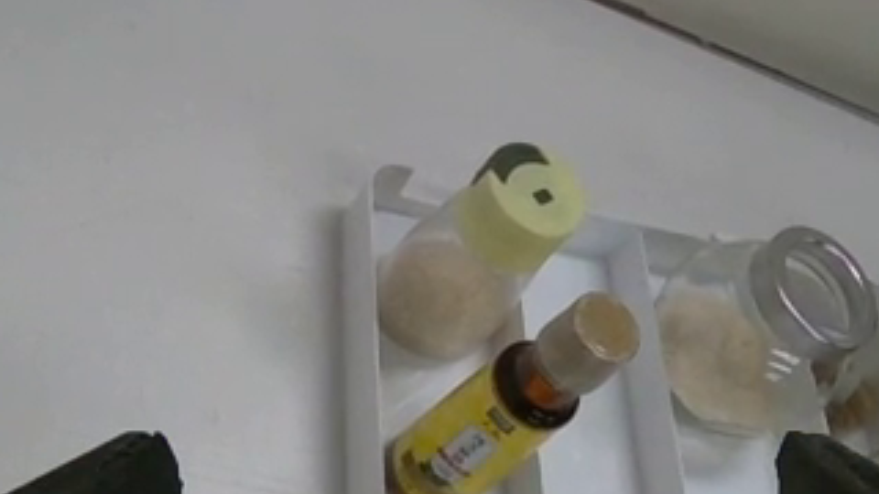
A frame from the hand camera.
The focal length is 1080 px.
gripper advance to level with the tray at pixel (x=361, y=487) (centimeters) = 15.4
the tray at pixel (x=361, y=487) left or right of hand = left
